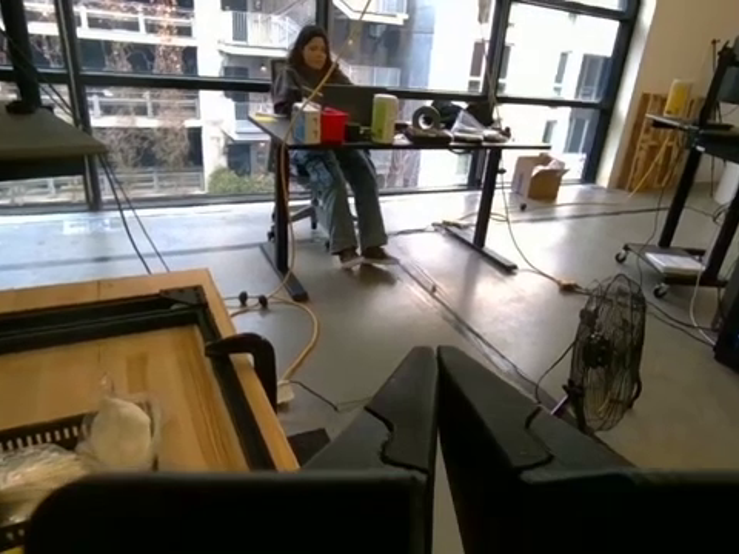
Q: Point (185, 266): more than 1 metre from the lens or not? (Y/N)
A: Y.
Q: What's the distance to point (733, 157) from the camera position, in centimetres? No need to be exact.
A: 260 centimetres.
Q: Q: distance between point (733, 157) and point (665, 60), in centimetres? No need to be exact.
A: 277 centimetres.
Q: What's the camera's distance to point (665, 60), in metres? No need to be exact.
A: 4.73 metres.
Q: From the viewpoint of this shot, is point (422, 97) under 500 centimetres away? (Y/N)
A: Y.
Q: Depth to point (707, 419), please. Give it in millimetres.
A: 1887 millimetres.
